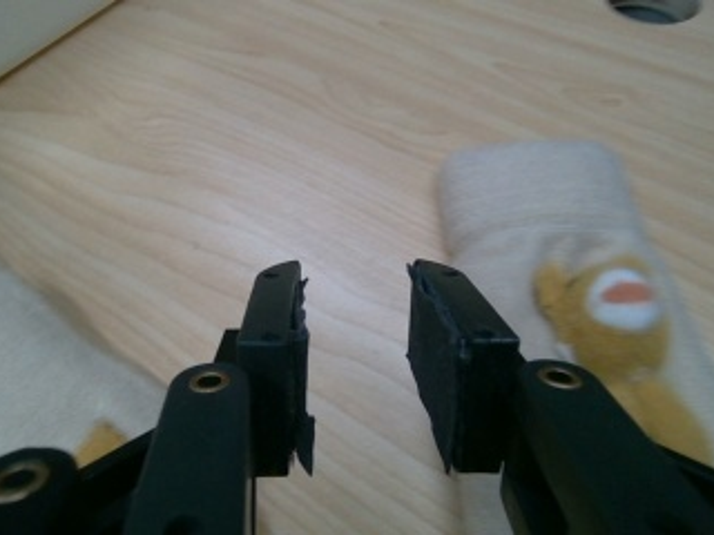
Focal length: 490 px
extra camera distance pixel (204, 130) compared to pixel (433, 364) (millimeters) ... 162
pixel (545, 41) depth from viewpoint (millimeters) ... 280
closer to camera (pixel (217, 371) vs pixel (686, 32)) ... pixel (217, 371)
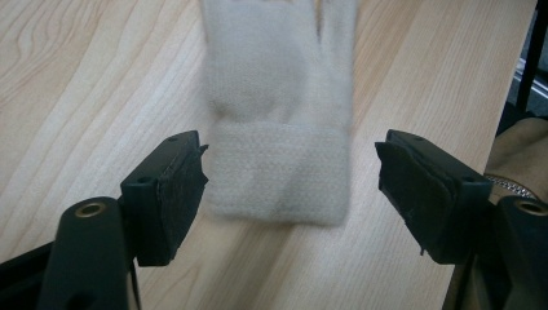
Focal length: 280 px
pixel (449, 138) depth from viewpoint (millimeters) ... 180
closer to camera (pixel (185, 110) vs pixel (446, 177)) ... pixel (446, 177)
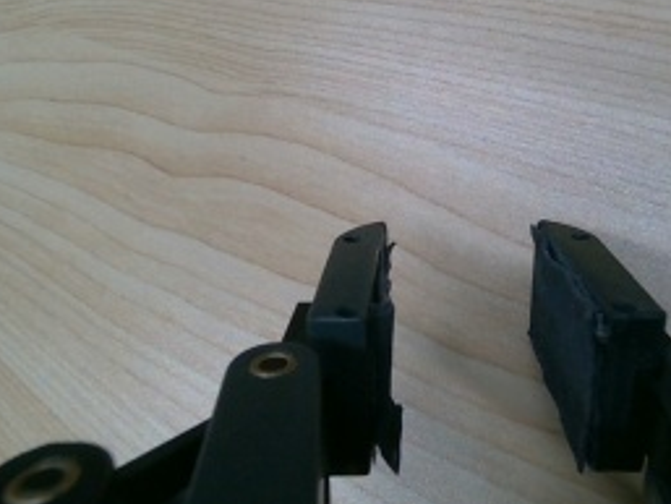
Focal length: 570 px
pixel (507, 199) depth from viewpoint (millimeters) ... 119
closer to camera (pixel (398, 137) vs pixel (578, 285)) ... pixel (578, 285)
